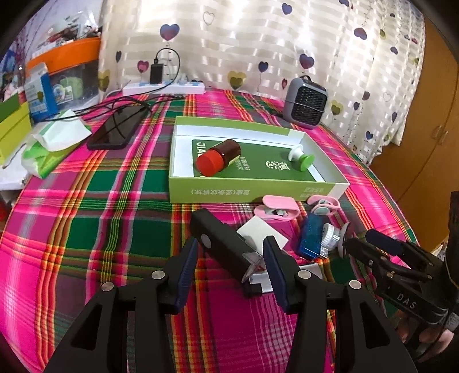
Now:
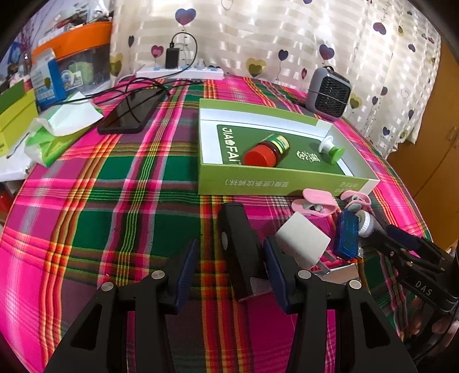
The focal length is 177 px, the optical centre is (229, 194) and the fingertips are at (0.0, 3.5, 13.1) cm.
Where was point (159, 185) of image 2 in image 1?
[139, 196]
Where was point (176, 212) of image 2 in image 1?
[152, 218]
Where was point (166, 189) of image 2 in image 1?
[144, 199]
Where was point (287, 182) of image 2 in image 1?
[249, 190]
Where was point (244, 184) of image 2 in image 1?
[208, 193]
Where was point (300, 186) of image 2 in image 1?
[262, 194]
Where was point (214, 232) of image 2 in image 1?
[182, 235]
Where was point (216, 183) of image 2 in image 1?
[184, 193]
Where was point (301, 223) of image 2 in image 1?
[258, 225]
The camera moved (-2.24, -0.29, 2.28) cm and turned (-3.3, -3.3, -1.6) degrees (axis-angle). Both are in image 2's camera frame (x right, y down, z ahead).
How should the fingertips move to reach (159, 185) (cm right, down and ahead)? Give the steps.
In image 1: (139, 196)
Lens distortion: small
Without the rotation = (139, 196) rotated by (3.3, 3.3, 1.6) degrees = (151, 184)
Parallax in x = 151 - 159 = -8 px, too small to triangulate
Depth by eye ≈ 15.3 cm
Right of the camera ≈ -6.3 cm
Down from the camera ≈ -0.8 cm
Offset = (right, down, depth) - fingertips = (-6.3, -0.8, 15.3) - (0.0, 3.5, 13.1) = (-6.3, -4.3, 2.2) cm
If I closed now, would that point be between the fingertips? no
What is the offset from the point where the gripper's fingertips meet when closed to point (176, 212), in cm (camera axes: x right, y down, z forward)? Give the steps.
In image 1: (152, 218)
Lens distortion: too large to triangulate
Depth by eye ≈ 13.9 cm
Right of the camera = (x - centre x) * depth / focal length = (176 - 229) * 13.9 / 177 = -4.2 cm
Down from the camera = (y - centre y) * depth / focal length = (212 - 194) * 13.9 / 177 = 1.4 cm
Offset = (right, down, depth) - fingertips = (-4.2, 1.4, 13.9) - (0.0, 3.5, 13.1) = (-4.2, -2.1, 0.8) cm
If I closed now, would that point be between the fingertips? maybe
